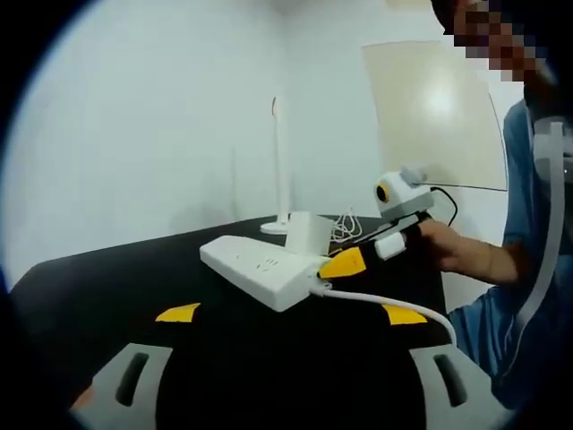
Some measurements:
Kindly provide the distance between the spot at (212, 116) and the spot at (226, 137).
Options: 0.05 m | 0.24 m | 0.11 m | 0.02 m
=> 0.11 m
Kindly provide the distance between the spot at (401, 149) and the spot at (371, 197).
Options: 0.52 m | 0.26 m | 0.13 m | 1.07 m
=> 0.26 m
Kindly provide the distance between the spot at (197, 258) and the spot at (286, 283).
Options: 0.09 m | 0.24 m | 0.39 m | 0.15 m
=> 0.24 m
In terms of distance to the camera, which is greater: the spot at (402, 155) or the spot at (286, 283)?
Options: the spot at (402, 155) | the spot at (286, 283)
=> the spot at (402, 155)
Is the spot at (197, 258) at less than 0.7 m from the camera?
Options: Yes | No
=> Yes
